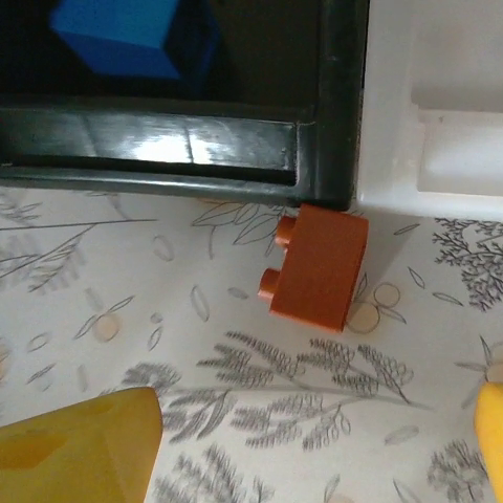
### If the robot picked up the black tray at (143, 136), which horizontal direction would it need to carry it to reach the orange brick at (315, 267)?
Right

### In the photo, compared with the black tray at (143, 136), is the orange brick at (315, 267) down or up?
Down

